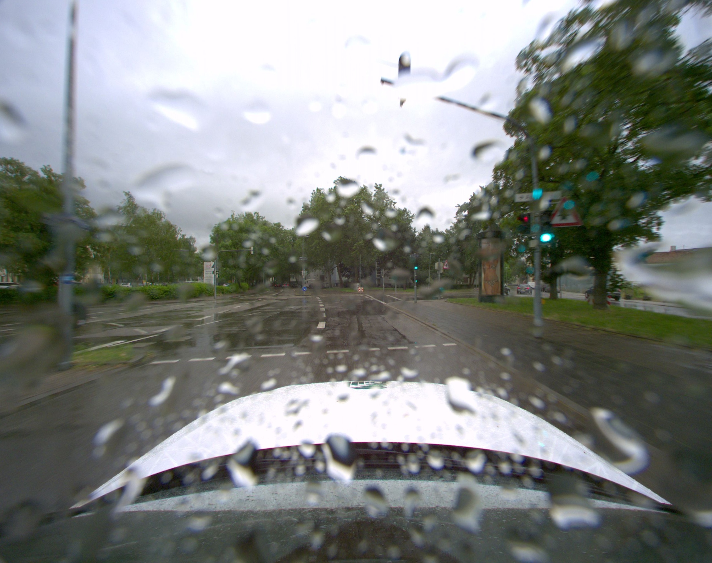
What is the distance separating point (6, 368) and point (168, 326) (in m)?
5.23

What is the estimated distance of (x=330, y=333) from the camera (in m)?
8.11

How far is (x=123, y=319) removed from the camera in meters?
22.3

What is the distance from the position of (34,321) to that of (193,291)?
1073 cm

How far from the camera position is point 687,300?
21.6 meters

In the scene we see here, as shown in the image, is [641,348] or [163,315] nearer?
[641,348]

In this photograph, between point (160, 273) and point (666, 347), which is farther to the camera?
point (160, 273)

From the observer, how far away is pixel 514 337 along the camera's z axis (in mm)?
6819

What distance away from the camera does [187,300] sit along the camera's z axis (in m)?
25.0

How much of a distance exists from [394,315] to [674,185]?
10699mm

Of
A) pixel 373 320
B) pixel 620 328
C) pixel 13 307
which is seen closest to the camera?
pixel 620 328

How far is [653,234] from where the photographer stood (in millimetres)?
9828

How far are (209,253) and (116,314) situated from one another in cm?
2267

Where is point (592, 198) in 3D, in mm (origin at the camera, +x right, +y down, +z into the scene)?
(9383, -3233, 10785)

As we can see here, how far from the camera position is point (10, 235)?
17.4 metres

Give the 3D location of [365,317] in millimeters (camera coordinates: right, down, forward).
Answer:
(205, 1610, 11562)

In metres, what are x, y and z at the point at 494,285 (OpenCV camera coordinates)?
(8.08, 0.32, 16.08)

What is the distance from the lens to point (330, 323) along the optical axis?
988cm

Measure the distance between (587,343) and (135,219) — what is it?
42234 mm

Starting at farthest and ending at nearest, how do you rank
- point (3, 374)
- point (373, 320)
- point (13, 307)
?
point (13, 307) > point (373, 320) > point (3, 374)

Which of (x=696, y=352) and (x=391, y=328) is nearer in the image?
(x=696, y=352)

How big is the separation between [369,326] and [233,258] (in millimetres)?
49489

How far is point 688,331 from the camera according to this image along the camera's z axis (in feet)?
22.1
